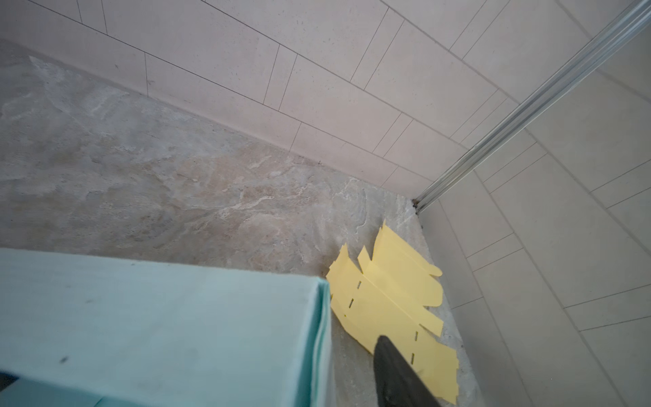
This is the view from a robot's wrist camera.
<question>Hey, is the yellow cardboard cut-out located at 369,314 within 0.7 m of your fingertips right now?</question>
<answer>Yep.</answer>
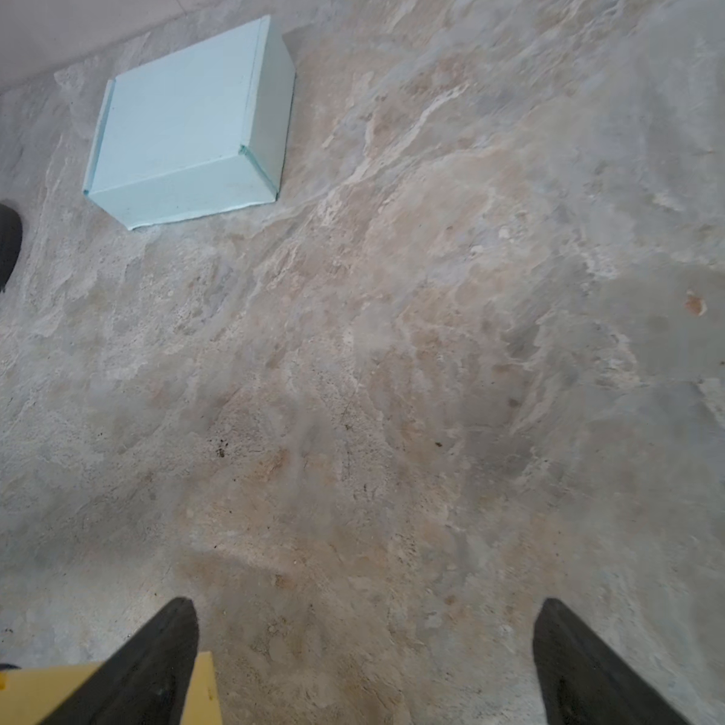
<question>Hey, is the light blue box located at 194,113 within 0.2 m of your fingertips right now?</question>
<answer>Nope.</answer>
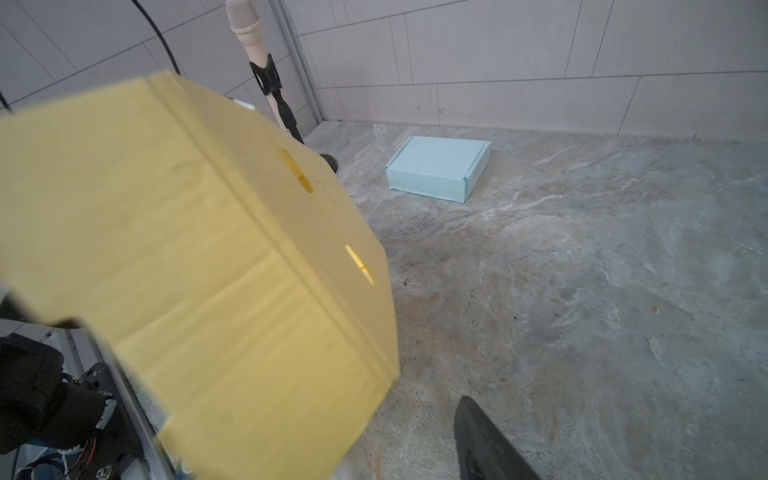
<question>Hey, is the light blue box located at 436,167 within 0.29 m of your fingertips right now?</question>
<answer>Nope.</answer>
